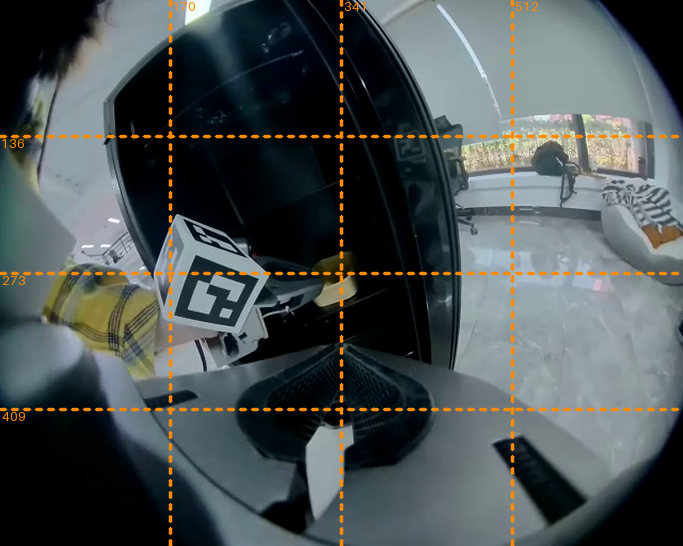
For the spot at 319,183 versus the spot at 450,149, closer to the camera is the spot at 319,183.
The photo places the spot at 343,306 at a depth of 33.2 centimetres.
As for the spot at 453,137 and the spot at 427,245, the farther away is the spot at 453,137.
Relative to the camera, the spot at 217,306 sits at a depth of 11.3 centimetres.
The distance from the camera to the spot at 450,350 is 25.3 centimetres.
